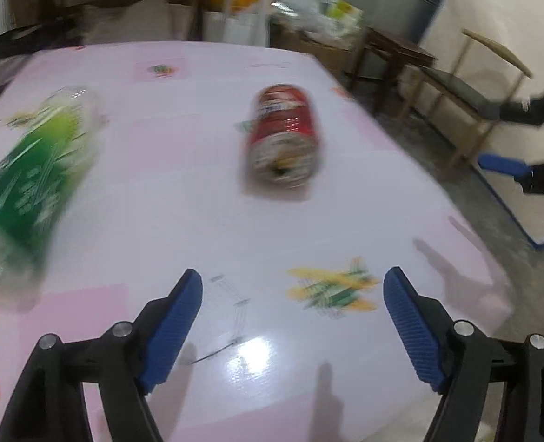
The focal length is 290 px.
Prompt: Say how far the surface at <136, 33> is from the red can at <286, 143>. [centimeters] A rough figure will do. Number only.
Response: 117

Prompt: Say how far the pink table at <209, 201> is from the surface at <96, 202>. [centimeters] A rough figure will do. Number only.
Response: 10

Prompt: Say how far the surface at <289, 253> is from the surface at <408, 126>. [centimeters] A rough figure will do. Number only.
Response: 160

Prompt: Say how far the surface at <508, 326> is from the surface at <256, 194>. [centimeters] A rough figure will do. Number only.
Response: 107

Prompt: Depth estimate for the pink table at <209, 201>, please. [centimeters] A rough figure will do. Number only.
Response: 23

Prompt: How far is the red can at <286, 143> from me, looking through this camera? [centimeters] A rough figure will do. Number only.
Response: 22

